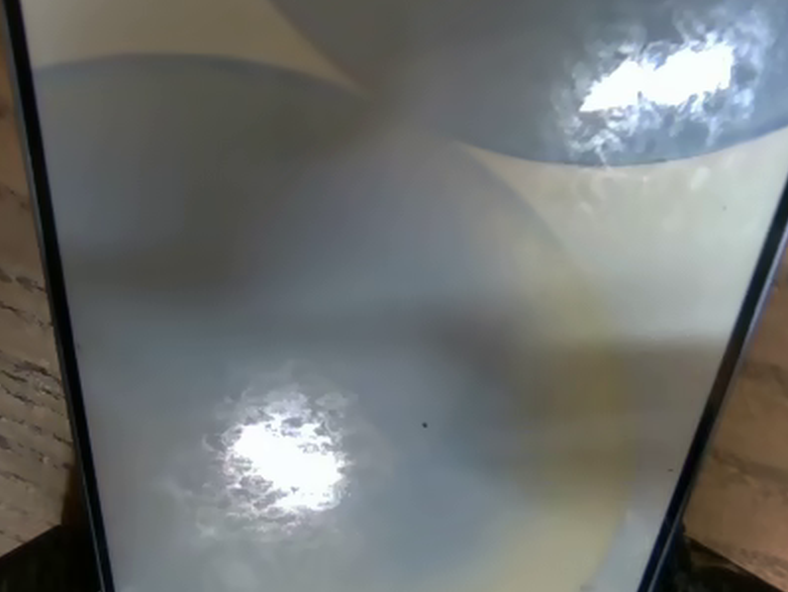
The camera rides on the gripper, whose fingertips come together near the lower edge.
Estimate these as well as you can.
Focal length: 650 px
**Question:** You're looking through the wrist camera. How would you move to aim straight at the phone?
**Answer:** Right: 0.5 cm and up: 5.5 cm

